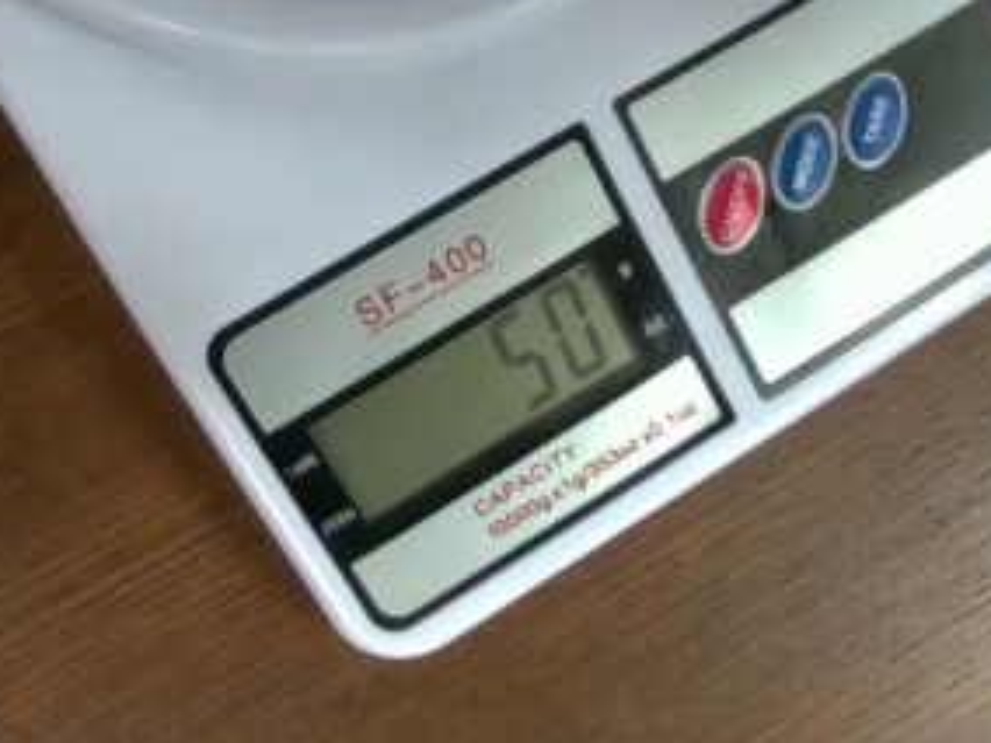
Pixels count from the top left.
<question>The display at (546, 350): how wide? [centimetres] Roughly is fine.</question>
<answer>2 centimeters</answer>
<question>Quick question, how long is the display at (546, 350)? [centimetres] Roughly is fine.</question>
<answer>5 centimeters</answer>
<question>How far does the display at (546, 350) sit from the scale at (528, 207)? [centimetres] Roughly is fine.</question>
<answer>2 centimeters</answer>
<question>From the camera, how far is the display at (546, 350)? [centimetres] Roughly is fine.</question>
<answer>18 centimeters</answer>
